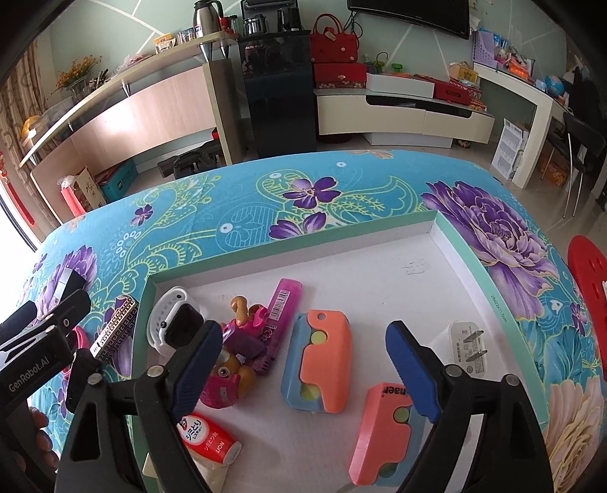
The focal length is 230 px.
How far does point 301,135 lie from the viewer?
3.526 feet

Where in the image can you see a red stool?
(588, 288)

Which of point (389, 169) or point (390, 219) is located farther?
point (389, 169)

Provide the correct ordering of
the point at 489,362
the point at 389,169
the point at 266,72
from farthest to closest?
the point at 266,72 > the point at 389,169 > the point at 489,362

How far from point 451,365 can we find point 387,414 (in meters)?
0.064

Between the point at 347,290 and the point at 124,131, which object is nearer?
the point at 347,290

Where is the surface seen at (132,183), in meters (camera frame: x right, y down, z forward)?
(-1.221, -0.557, 1.277)

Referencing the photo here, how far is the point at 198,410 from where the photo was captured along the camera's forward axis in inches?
5.24

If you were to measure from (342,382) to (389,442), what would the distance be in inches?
1.97

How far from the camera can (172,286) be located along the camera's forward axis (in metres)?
0.195

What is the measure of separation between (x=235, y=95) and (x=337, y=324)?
4.478 ft

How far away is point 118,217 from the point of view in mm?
290

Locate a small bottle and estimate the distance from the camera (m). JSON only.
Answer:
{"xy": [209, 436], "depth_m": 0.107}

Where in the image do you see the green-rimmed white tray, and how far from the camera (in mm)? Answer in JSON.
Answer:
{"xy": [296, 247], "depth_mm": 198}

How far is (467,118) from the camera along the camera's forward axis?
1009 mm

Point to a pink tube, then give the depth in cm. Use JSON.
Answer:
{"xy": [283, 303], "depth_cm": 17.4}

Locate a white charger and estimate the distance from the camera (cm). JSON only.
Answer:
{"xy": [469, 351], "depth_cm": 10.4}

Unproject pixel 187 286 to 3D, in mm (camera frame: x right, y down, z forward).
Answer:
(-108, 25, 200)

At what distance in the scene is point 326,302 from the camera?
7.17 inches

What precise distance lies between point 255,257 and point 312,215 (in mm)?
85

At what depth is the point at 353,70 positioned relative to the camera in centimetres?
95.1

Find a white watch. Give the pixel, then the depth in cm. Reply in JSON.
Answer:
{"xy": [175, 322], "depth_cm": 14.9}

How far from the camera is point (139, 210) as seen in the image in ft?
0.942
